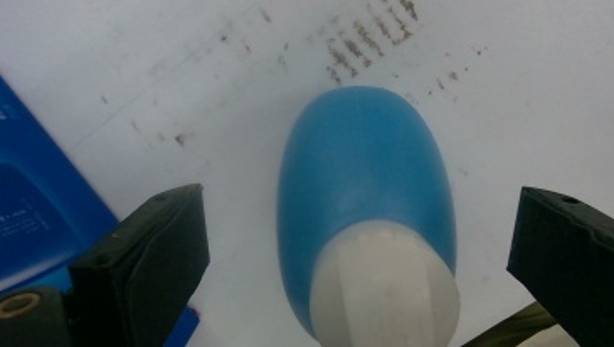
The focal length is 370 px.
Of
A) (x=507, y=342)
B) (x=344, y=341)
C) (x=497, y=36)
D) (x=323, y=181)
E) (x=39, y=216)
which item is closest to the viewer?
(x=344, y=341)

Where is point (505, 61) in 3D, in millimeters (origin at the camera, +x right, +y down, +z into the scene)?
(137, -77, 245)

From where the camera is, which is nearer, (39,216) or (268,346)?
(39,216)

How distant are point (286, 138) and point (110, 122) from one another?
0.12 m

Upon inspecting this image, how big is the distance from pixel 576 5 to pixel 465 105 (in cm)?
9.7

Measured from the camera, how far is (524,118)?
25.2 cm

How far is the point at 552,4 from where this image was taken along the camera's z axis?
238 millimetres

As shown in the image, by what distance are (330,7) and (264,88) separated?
69 mm

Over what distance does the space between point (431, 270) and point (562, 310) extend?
3.2cm

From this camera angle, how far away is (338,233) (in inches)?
3.42

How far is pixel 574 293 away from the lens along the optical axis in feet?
0.24

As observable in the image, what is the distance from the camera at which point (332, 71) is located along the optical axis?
250 mm

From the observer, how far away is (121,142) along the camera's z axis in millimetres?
264

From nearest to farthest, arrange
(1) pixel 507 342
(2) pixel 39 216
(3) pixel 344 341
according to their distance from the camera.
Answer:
(3) pixel 344 341, (2) pixel 39 216, (1) pixel 507 342

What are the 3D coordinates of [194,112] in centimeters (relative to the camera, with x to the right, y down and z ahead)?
(-7.8, -4.3, 25.8)

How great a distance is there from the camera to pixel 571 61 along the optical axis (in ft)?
0.80

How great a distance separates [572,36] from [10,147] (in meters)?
0.37

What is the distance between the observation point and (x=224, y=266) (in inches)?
10.99

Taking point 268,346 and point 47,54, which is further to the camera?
point 268,346

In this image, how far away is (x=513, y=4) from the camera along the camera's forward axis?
238 millimetres

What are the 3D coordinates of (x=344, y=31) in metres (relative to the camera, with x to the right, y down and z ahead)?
(0.025, -0.095, 0.245)

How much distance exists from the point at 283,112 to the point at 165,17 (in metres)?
0.10

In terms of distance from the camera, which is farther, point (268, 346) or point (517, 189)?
point (268, 346)
